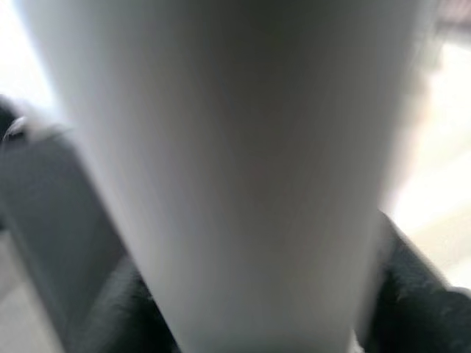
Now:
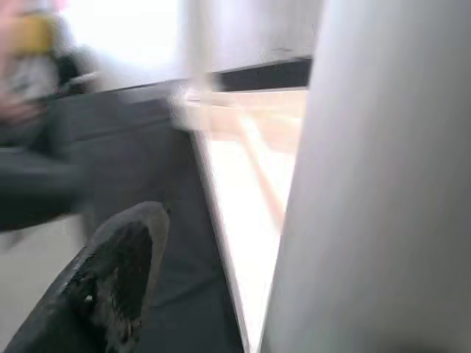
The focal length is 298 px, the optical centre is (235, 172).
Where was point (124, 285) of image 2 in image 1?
on the gripper
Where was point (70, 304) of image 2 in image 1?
on the gripper
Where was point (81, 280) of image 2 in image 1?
on the gripper
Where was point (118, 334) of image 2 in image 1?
on the gripper
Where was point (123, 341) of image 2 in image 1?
on the gripper
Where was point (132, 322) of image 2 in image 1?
on the gripper
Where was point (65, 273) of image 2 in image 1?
on the gripper
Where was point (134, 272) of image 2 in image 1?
on the gripper
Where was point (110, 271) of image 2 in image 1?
on the gripper
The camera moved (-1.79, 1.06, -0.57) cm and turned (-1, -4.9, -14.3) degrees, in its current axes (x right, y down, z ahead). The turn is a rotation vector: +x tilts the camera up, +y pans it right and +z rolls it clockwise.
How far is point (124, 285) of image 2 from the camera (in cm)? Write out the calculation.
Same point in image 1: it moves with the camera, so can't triangulate
Estimated depth ≈ 6.9 cm
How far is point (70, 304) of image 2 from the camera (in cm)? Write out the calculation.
Same point in image 1: it moves with the camera, so can't triangulate
Estimated depth ≈ 5.8 cm
